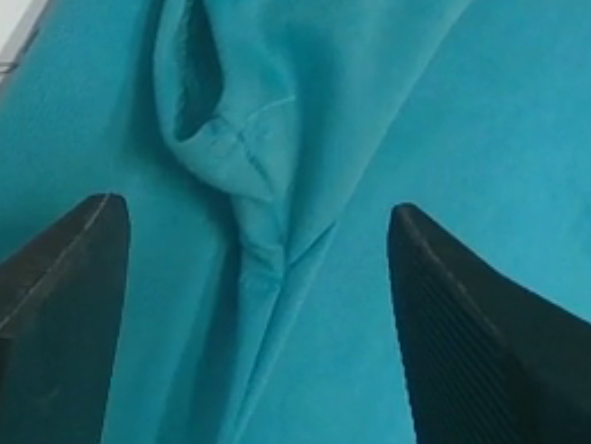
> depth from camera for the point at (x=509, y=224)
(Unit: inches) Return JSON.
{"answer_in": 10.8}
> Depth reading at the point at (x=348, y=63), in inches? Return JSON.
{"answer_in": 8.0}
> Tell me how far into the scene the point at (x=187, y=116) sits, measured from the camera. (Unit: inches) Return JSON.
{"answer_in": 7.4}
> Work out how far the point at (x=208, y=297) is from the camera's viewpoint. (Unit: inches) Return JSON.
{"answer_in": 8.0}
